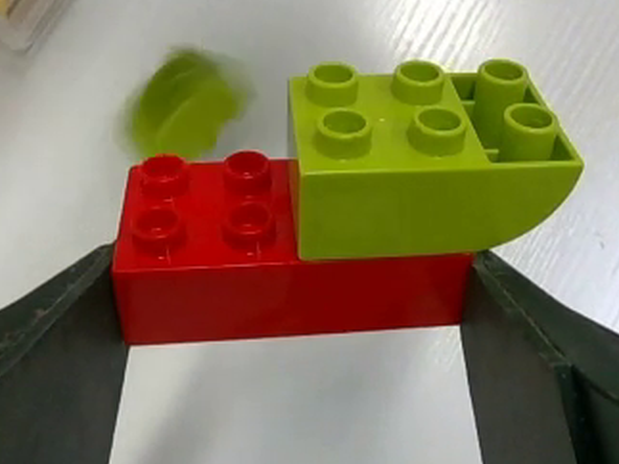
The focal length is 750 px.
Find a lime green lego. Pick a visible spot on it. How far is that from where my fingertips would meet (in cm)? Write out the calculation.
Where the fingertips would meet: at (297, 267), depth ≈ 14.9 cm
Lime green lego: at (424, 162), depth ≈ 12.1 cm
Forward = object depth − fingertip depth = 12.1 − 14.9 = -2.8 cm
Right of the fingertips ≈ 2.2 cm
Down from the fingertips ≈ -2.0 cm
Distance = √(forward² + right² + down²) = √((-2.8)² + 2.2² + (-2.0)²) = 4.1 cm
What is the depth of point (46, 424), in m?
0.102
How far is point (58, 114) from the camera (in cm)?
30.5
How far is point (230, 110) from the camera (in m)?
0.302
